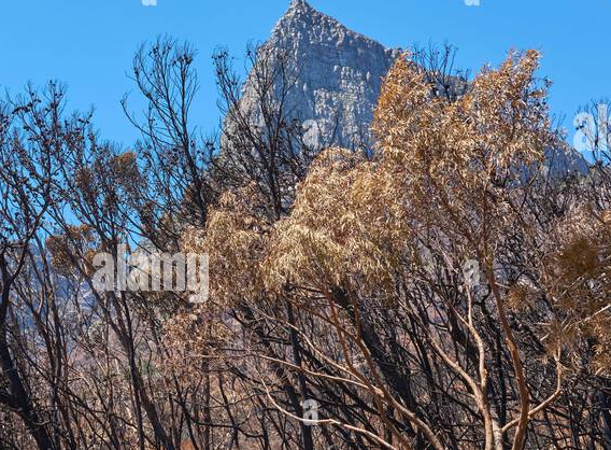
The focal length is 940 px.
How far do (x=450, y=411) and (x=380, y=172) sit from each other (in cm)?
802

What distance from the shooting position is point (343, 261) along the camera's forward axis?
11.6 metres

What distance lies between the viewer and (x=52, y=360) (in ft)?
55.2

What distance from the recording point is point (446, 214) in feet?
36.6

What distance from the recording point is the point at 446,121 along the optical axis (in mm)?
10694

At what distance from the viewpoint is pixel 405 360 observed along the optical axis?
18.8 meters

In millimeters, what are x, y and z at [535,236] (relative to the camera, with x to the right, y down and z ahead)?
(3361, 204, 14858)

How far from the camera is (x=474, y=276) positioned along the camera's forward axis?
15262 mm

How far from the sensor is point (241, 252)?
41.0 ft

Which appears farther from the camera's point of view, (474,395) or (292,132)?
(292,132)

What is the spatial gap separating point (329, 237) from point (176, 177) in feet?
24.2

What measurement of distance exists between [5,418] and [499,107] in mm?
10766

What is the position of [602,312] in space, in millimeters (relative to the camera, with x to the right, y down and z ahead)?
(2185, 673, 7457)

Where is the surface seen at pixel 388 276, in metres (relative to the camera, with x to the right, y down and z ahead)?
(1.00, 0.64, 11.84)

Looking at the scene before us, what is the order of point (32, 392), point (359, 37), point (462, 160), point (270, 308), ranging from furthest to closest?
point (359, 37) > point (32, 392) > point (270, 308) > point (462, 160)

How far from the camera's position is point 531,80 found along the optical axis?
421 inches

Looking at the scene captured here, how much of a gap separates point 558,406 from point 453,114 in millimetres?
8128

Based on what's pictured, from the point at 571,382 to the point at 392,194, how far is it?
548 cm

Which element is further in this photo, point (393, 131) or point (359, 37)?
point (359, 37)

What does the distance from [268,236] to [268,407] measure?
3764 mm

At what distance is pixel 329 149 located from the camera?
12.5m

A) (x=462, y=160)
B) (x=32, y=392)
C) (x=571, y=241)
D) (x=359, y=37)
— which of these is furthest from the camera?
(x=359, y=37)
